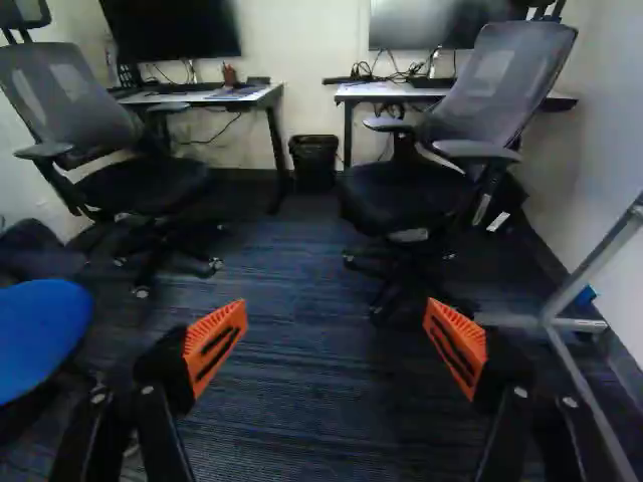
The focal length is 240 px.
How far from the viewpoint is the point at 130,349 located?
1011 millimetres

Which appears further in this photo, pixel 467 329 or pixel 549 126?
pixel 549 126

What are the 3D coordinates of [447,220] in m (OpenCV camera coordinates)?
(0.391, -0.102, 0.797)

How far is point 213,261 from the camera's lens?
1.360 metres

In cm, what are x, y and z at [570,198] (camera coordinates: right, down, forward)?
(119.8, -26.3, 116.6)

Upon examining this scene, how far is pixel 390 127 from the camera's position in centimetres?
98.1

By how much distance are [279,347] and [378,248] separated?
2.601 ft

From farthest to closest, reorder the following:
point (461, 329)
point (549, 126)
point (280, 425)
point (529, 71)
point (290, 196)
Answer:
point (290, 196)
point (549, 126)
point (280, 425)
point (529, 71)
point (461, 329)

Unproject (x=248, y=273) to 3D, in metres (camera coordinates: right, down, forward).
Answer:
(-0.457, 0.126, 1.330)

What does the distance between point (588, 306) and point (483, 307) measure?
0.442 m

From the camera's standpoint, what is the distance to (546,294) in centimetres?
116.4

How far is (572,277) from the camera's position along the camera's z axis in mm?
807

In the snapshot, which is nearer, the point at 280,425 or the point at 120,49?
the point at 280,425

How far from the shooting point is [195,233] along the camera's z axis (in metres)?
1.584

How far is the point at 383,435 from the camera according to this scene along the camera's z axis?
77.8 centimetres

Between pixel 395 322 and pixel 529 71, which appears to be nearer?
pixel 529 71

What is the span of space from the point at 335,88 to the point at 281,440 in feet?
6.443

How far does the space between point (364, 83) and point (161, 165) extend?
124.3cm

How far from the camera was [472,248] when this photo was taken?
1.437m

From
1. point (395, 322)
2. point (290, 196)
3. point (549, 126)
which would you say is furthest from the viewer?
point (290, 196)

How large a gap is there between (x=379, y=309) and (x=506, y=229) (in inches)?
41.31

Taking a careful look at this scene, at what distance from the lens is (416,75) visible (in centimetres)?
149.8

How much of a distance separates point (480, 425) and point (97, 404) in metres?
1.054
